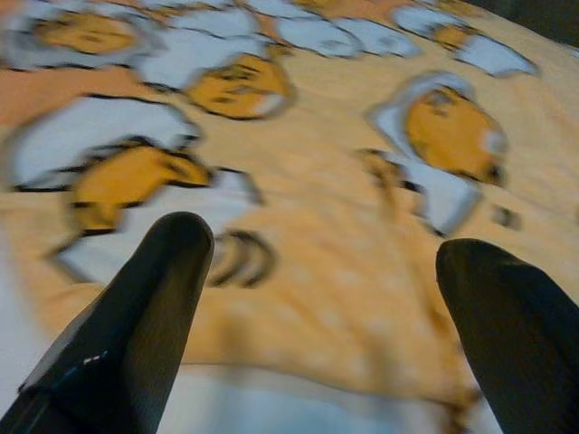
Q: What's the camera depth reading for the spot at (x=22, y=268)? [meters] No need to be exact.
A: 0.23
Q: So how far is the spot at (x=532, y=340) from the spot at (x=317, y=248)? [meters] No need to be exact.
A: 0.18
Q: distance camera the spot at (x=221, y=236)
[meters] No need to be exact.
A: 0.24
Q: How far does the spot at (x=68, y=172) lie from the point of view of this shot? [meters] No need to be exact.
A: 0.28
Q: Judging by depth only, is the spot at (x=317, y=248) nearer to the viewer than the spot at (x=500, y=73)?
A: yes
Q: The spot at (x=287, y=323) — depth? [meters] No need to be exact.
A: 0.21
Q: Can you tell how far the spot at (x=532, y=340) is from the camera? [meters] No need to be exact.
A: 0.07
